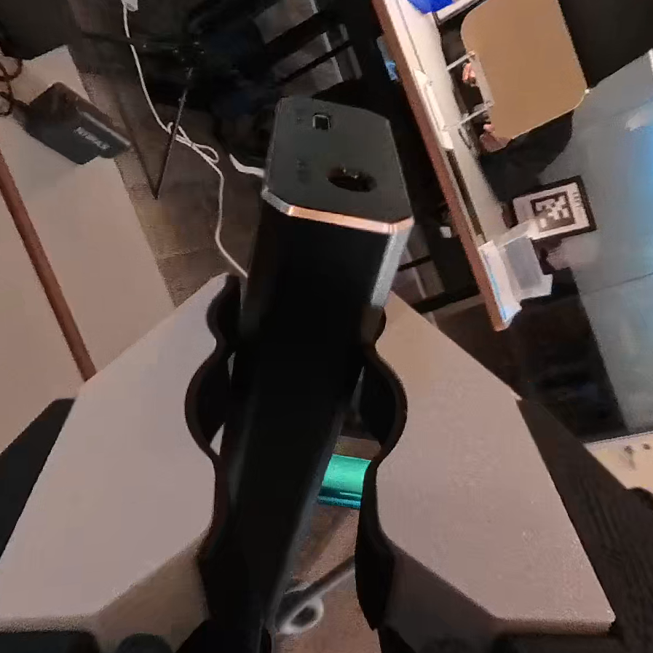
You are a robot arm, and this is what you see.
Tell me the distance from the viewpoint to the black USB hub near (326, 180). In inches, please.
3.8 inches

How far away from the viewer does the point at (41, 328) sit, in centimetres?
55.5 centimetres

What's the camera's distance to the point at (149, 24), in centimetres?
211.1 centimetres

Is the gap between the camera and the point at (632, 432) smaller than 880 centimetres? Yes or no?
yes

